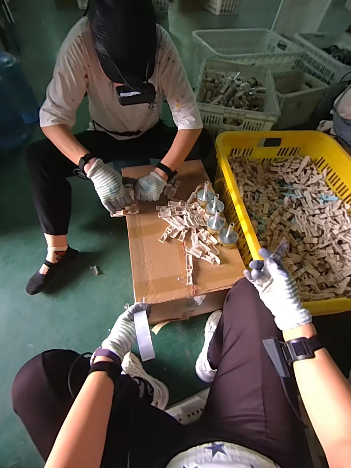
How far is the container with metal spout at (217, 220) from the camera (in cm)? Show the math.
Edge pixels: (221, 217), (208, 230)
Real size ≈ 6.4 cm
Size in pixels = √((221 − 208)² + (230 − 217)²) = 18 px
Focal length ≈ 210 px
Depth = focal length × real size / size in pixels = 210 × 6.4 / 18 = 74.7 cm
